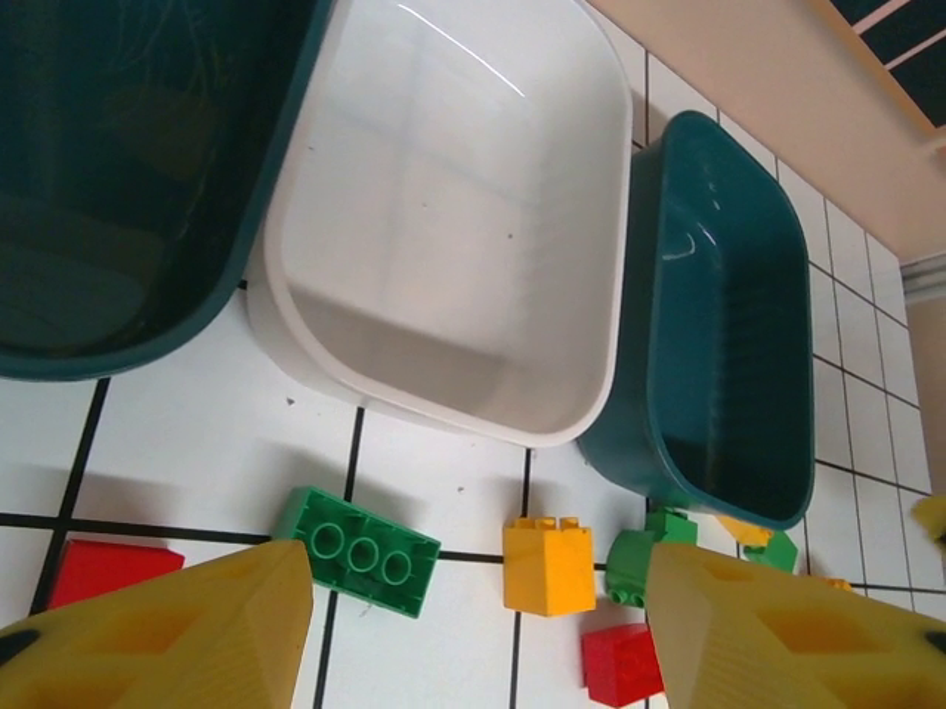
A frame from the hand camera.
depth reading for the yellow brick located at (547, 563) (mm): 269
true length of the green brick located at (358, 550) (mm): 66
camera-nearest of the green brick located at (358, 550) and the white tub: green brick
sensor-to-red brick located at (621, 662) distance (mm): 294
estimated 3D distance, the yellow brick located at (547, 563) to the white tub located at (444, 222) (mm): 178
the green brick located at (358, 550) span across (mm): 31
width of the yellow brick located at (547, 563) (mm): 44
